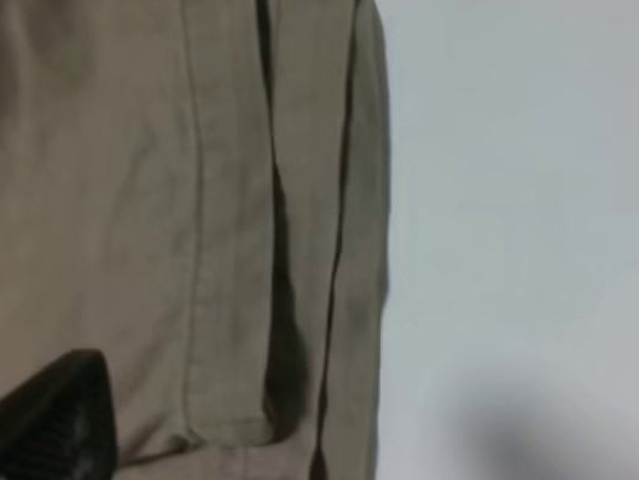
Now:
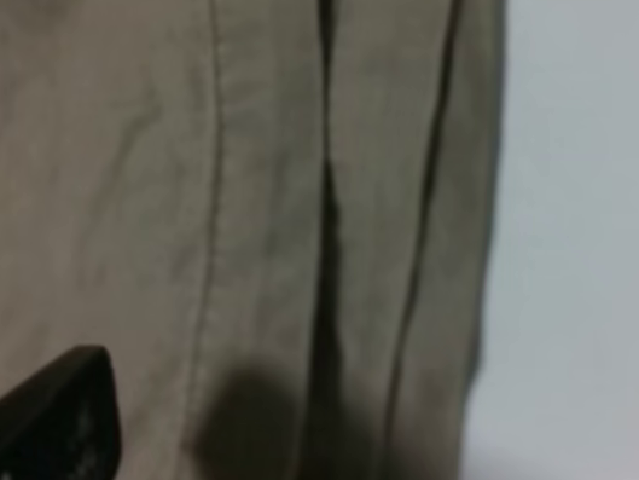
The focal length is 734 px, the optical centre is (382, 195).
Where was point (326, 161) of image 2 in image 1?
[274, 164]
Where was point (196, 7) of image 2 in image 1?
[178, 70]
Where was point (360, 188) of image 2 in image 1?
[298, 181]
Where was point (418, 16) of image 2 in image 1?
[328, 66]
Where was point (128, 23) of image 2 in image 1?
[131, 83]
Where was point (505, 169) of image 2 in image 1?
[392, 160]
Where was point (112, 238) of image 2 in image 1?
[128, 231]
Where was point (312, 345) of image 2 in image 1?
[273, 290]
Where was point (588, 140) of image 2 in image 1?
[442, 137]
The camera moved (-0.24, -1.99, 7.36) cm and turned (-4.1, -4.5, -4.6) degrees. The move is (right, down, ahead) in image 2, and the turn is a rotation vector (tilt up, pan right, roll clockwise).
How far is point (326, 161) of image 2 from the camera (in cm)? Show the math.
Same point in image 1: (274, 164)
Lens distortion: small
Corrected for the turn = (274, 164) rotated by (4.1, 4.5, 4.6) degrees = (337, 105)
Parallax in y = 105 - 161 = -56 px
Pixels from centre = 105 - 195 = -90 px
Depth = (focal length * move down - pixels from centre * move ahead) / parallax = (734 * (-1.99) - (-90) * 7.36) / (-56) = (-1460.66 - (-662.4)) / (-56) = -798.26 / (-56) = 14.3 cm
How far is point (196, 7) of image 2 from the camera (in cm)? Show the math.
Same point in image 1: (178, 70)
Lens distortion: small
Corrected for the turn = (178, 70) rotated by (4.1, 4.5, 4.6) degrees = (249, 4)
Parallax in x = 249 - 196 = 53 px
Pixels from centre = 249 - 382 = -133 px
Depth = (focal length * move right - pixels from centre * move ahead) / parallax = (734 * (-0.24) - (-133) * 7.36) / 53 = (-176.16 - (-978.88)) / 53 = 802.72 / 53 = 15.1 cm
